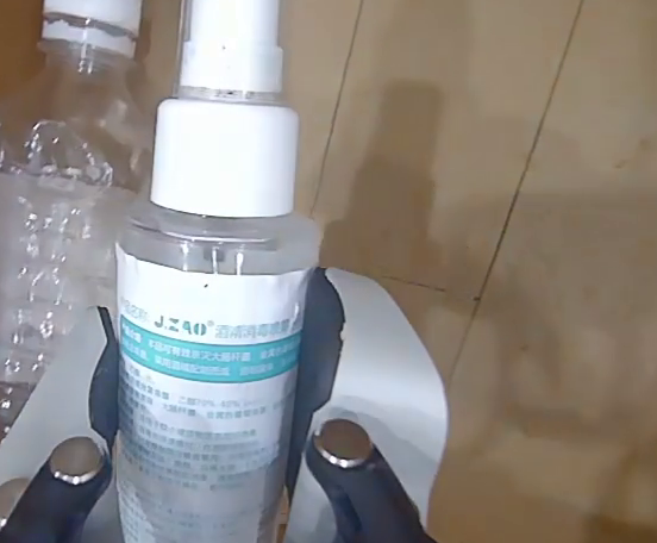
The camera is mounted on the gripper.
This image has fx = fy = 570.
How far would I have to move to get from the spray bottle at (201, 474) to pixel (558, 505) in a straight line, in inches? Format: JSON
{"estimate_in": 5.7}
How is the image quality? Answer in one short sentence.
The image is somewhat soft and grainy, with the small text hard to read.
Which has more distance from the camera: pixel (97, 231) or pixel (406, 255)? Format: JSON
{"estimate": "pixel (406, 255)"}
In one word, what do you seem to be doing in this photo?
Grasping
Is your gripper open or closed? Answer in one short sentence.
It is partly open, with its jaws on either side of a bottle.
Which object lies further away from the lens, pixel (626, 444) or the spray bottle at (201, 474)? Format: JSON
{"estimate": "pixel (626, 444)"}
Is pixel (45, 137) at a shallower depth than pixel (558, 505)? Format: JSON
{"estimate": true}
